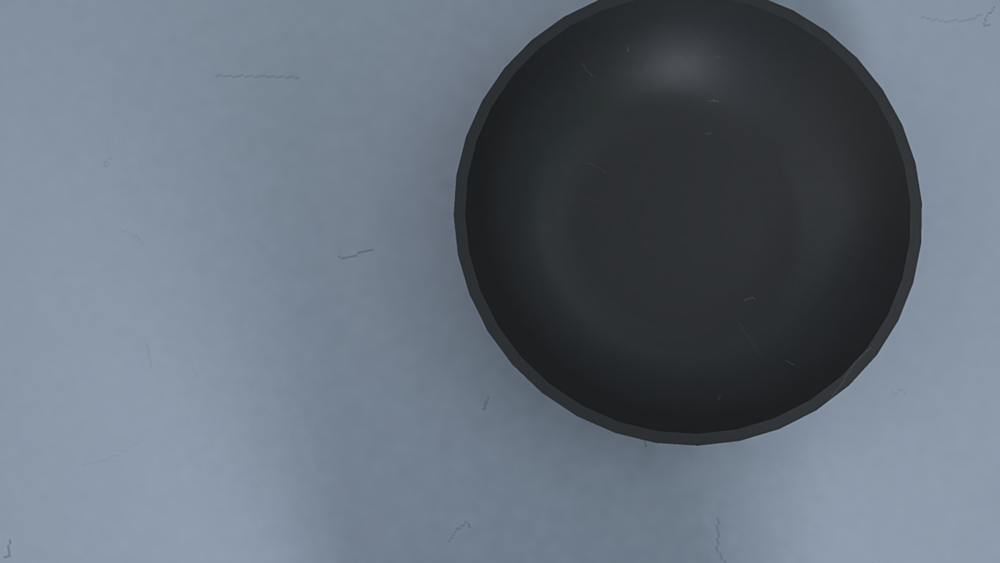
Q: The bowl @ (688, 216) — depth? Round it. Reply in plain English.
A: That's 28 cm.
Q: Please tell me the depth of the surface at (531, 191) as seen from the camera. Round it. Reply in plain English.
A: The camera is 28 cm from the surface at (531, 191).
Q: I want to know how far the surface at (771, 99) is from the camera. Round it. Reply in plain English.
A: About 28 cm from the camera.
